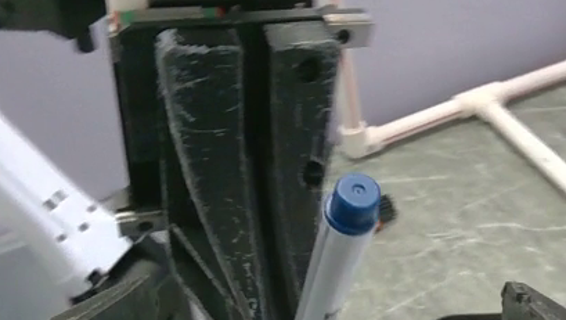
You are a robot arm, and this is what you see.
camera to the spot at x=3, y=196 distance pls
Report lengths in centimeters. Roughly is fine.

47 cm

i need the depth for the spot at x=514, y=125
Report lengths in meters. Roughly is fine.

0.74 m

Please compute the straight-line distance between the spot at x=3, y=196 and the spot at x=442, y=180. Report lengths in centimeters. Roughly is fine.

47 cm

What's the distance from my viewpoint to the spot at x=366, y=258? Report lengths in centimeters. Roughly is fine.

65 cm

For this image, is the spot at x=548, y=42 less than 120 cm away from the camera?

Yes

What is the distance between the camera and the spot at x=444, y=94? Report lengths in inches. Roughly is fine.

34 in

